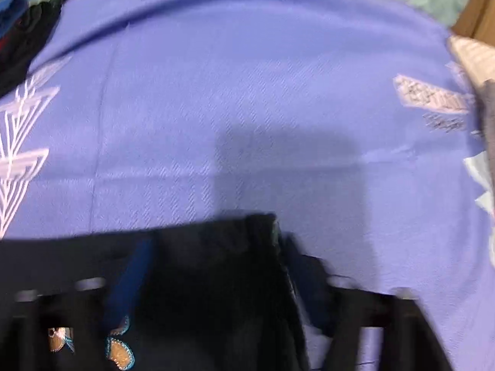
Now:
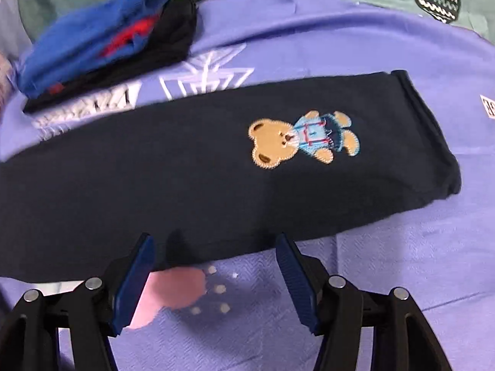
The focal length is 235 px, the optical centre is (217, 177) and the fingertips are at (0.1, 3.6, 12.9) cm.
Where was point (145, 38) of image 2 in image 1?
out of view
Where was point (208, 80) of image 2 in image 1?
[23, 109]
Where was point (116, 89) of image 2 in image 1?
out of view
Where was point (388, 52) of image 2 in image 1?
[255, 31]
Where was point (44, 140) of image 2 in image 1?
out of view
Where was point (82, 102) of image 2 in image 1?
out of view
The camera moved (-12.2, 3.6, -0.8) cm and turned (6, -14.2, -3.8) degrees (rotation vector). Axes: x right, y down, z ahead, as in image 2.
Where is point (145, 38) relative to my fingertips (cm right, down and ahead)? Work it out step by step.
In image 1: out of view, so can't triangulate
Estimated depth ~ 21.7 cm
Right of the camera ~ -7.9 cm
Down from the camera ~ -15.2 cm
From the fingertips = (right, down, depth) - fingertips = (-7.9, -15.2, 21.7) - (0.1, 3.6, 12.9) = (-8.0, -18.8, 8.8) cm
Between the fingers? no
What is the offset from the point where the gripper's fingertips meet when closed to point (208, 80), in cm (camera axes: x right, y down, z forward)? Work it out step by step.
In image 1: (23, 109)
Lens distortion: too large to triangulate
Estimated depth ~ 21.0 cm
Right of the camera ~ -0.9 cm
Down from the camera ~ -9.2 cm
From the fingertips = (right, down, depth) - fingertips = (-0.9, -9.2, 21.0) - (0.1, 3.6, 12.9) = (-1.0, -12.8, 8.1) cm
Between the fingers? no
